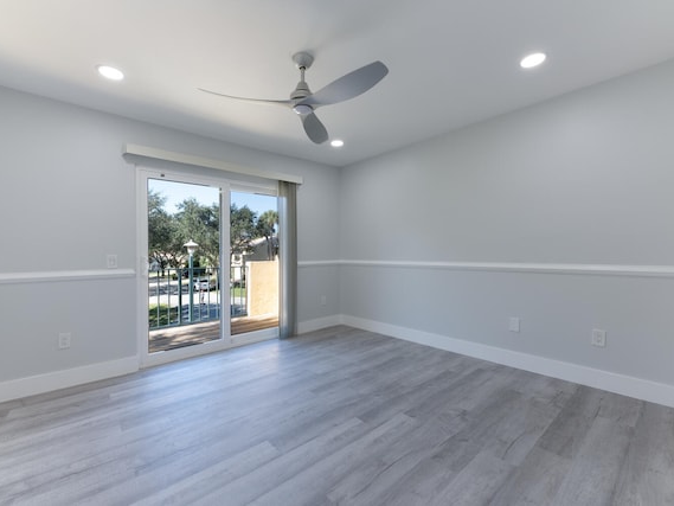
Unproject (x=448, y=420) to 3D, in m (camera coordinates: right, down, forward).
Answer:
(0.76, 1.15, 2.12)

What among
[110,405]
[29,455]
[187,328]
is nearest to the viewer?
[29,455]

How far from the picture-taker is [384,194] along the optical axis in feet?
14.0

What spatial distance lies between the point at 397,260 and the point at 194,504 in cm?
325

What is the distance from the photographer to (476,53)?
6.92 feet

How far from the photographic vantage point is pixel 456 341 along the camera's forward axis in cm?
348

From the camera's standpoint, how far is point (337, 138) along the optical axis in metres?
3.61

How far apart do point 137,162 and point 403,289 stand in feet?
10.9

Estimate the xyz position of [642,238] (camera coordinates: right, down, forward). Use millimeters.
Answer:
(2330, -109, 2368)

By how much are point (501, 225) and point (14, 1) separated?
384 centimetres

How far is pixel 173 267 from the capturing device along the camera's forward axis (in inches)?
136

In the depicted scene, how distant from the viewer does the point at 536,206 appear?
2.89 metres

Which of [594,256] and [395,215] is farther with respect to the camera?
[395,215]

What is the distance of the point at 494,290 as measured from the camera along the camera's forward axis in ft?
10.5

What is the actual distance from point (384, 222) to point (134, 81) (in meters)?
3.06

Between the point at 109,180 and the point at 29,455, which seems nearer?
the point at 29,455

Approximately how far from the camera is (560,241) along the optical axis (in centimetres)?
275

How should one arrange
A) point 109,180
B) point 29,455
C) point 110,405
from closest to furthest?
point 29,455
point 110,405
point 109,180

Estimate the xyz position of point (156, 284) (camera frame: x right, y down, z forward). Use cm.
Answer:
(-195, 34, 331)

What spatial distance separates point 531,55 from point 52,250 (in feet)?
13.3

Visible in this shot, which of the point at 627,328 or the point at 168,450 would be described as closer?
the point at 168,450

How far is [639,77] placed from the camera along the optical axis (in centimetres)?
237

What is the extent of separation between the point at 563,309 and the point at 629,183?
1132 mm
